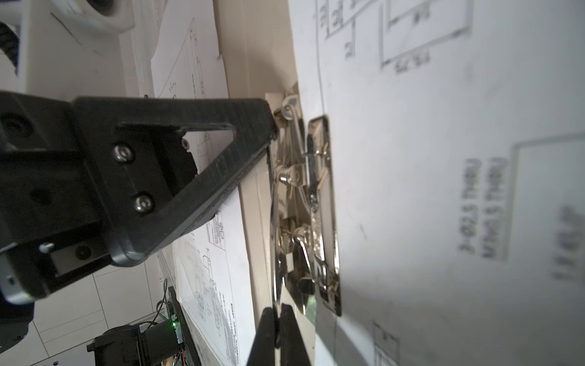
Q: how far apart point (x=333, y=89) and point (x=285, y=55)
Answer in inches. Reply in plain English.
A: Estimated: 1.2 in.
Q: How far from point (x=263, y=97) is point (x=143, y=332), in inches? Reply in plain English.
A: I get 19.7 in.
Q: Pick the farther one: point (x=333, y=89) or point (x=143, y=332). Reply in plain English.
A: Point (x=143, y=332) is further away.
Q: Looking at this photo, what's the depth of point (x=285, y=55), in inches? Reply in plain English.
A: Looks like 3.4 in.
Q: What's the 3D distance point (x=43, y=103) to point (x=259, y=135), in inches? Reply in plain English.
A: Roughly 3.3 in in a straight line.
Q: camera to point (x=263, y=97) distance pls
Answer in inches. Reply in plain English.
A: Somewhere near 4.1 in.
